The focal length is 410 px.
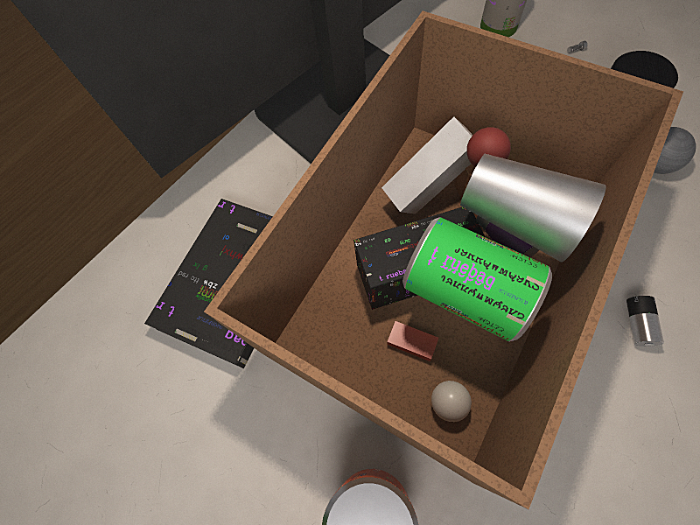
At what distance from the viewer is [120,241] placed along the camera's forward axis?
1.803 ft

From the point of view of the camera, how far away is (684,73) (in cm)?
59.3

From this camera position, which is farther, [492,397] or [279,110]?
[279,110]

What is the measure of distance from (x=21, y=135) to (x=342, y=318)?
6.001ft

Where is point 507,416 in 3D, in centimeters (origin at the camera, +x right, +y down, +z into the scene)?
(14.4, 14.0, 37.4)

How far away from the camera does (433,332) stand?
1.534 ft

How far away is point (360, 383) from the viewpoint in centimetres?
45.1

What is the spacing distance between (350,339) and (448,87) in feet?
1.059

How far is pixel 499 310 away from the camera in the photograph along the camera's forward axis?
13.15 inches

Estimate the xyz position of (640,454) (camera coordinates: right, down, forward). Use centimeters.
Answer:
(28.9, 19.1, 40.8)

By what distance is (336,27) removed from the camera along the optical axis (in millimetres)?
478

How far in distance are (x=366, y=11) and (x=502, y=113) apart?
22.4cm

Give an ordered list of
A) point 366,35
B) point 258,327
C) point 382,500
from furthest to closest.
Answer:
point 366,35, point 258,327, point 382,500

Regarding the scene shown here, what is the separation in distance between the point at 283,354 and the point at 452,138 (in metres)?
0.298

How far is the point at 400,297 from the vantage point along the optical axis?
0.471 metres

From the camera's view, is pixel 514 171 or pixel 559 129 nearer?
pixel 514 171

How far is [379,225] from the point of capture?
1.730 feet
